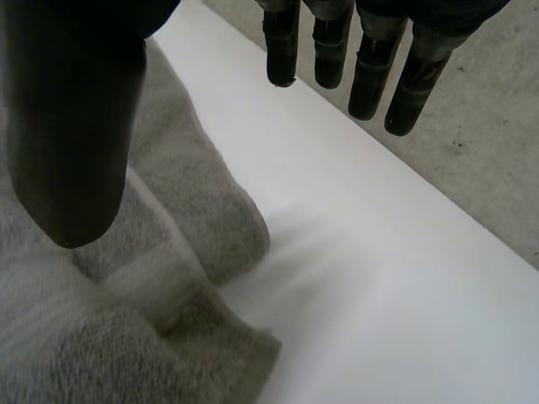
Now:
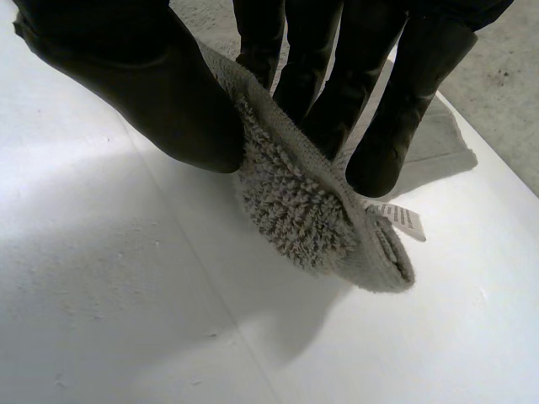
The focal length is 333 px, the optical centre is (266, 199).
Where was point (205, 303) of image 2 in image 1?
out of view
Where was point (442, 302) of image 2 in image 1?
out of view
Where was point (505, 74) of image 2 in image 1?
[459, 145]
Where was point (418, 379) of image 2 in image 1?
out of view
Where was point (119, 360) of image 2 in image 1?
out of view
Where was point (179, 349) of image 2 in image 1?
out of view
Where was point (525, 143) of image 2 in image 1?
[492, 204]
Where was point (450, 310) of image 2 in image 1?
out of view
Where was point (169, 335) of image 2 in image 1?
out of view
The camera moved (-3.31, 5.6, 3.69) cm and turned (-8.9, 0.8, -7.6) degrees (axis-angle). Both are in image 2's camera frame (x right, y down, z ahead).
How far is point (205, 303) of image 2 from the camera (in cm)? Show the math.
In image 1: out of view, so can't triangulate
Depth ≈ 12.1 cm
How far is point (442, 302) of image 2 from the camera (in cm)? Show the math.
In image 1: out of view, so can't triangulate
Depth ≈ 20.3 cm
